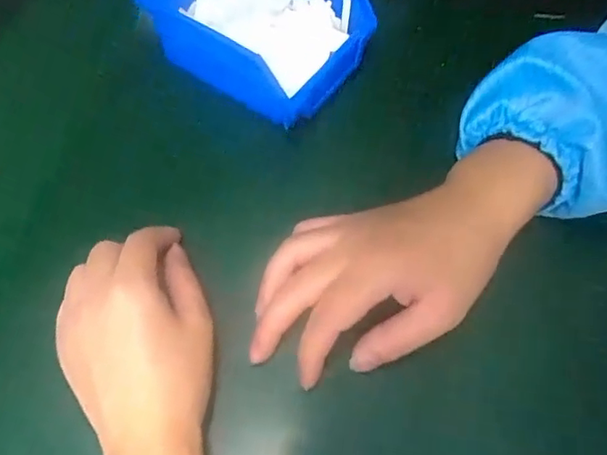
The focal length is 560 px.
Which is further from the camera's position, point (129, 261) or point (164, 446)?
point (129, 261)

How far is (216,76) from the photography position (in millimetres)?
392

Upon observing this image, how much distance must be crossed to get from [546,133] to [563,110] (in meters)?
0.015

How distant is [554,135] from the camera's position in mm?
321

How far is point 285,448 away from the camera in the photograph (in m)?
0.313

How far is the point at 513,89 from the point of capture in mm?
347

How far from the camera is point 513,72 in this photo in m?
0.342

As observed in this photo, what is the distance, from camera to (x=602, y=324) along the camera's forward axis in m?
0.352

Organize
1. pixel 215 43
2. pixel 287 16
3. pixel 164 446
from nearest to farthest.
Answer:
pixel 164 446
pixel 215 43
pixel 287 16

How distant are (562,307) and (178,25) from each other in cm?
29.9

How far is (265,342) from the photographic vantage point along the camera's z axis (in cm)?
31.5

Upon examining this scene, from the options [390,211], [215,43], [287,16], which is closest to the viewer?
[390,211]

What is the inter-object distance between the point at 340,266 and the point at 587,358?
6.01 inches

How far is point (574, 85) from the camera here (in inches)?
12.77

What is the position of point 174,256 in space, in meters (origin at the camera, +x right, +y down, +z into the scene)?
(-0.077, 0.017, 0.330)

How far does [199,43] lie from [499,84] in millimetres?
194

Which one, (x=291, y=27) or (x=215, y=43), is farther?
(x=291, y=27)

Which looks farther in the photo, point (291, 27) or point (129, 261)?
point (291, 27)

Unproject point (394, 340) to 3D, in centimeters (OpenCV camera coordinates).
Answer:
(4.6, 5.9, 31.3)

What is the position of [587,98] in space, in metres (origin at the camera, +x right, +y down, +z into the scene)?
(0.152, -0.071, 0.319)

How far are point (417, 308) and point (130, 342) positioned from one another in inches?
5.80

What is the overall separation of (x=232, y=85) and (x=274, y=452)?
236 mm

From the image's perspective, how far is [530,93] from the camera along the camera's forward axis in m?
0.344
